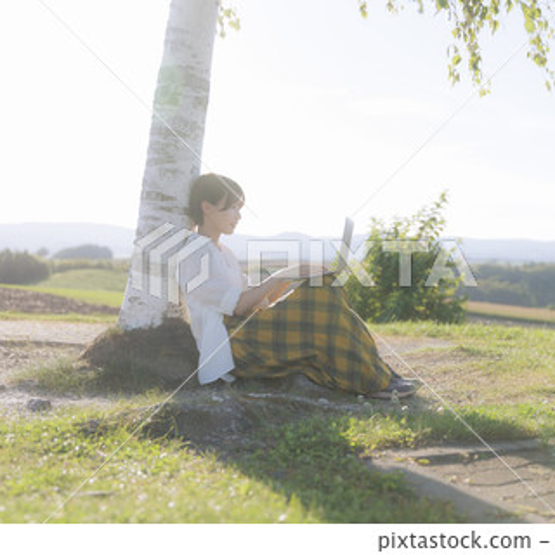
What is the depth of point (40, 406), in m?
4.492
